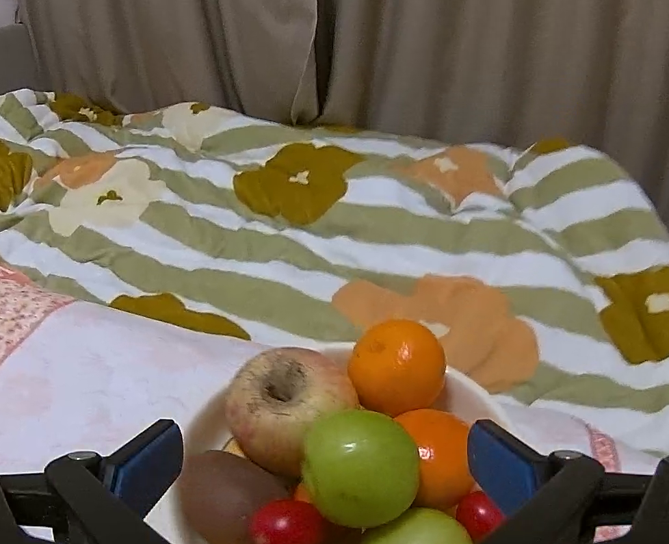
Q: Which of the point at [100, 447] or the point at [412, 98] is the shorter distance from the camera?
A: The point at [100, 447]
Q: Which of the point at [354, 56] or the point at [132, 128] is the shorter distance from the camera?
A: The point at [354, 56]
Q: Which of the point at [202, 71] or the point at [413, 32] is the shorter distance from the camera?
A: The point at [413, 32]
